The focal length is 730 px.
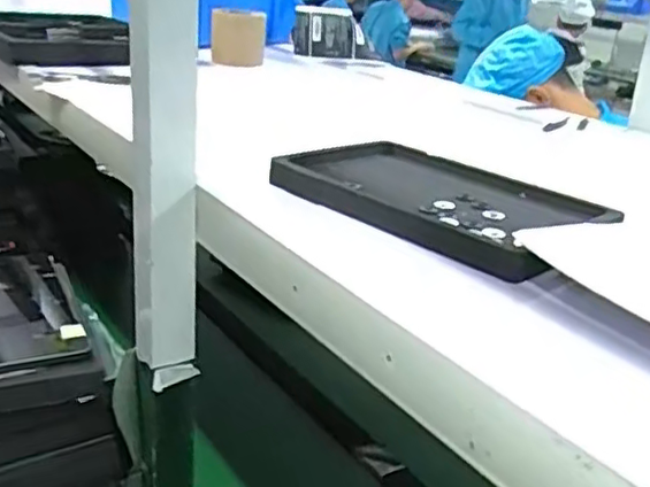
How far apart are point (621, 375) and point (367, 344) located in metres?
0.14

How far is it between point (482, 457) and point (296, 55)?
4.001ft

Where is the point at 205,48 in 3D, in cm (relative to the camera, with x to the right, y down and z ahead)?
(-23.8, -38.8, 145.9)

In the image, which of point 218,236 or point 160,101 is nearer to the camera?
point 218,236

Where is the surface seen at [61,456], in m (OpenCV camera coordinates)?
(-0.251, 0.203, 0.699)

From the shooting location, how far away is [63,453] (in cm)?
69.9

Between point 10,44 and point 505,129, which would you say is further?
point 10,44

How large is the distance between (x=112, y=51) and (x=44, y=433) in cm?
73.2

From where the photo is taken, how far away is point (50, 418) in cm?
68.1

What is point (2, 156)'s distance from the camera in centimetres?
153.1

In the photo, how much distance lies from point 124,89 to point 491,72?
0.81 meters

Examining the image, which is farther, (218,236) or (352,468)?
(352,468)

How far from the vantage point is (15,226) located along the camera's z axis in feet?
5.28

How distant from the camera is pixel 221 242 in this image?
59.6 cm

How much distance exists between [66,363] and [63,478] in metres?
0.13

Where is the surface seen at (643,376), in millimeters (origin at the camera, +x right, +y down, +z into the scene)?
(171, 71, 393)

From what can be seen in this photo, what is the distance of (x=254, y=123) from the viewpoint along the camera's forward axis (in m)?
1.44

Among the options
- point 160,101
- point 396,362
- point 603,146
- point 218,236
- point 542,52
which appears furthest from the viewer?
point 542,52

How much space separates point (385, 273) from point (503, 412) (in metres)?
1.05

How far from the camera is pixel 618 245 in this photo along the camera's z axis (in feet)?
3.15

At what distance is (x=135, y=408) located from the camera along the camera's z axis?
0.68 meters

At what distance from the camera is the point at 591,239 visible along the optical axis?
95.5cm

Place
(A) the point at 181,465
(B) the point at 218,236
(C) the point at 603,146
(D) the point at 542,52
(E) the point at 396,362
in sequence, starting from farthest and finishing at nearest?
1. (D) the point at 542,52
2. (C) the point at 603,146
3. (A) the point at 181,465
4. (B) the point at 218,236
5. (E) the point at 396,362
